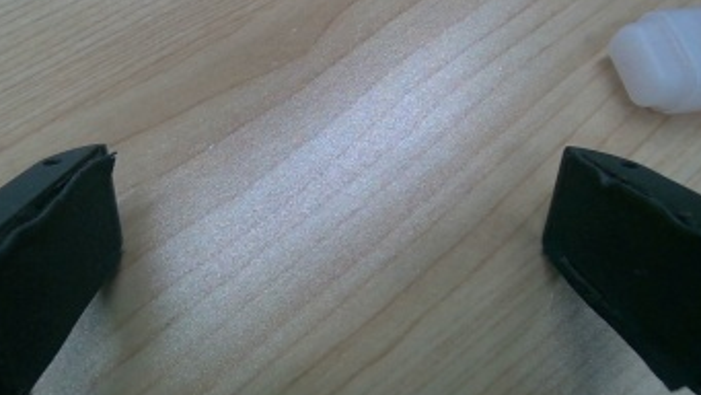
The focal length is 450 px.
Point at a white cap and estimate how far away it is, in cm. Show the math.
Location: (679, 56)
Edges: (633, 25), (674, 108)
Size in pixels = √((674 - 633)² + (108 - 25)²) = 93 px
Actual size ≈ 2.2 cm
Depth = focal length × actual size / size in pixels = 450 × 2.2 / 93 = 10.6 cm
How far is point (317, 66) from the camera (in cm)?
11.5
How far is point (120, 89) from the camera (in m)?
0.111
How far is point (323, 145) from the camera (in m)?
0.106
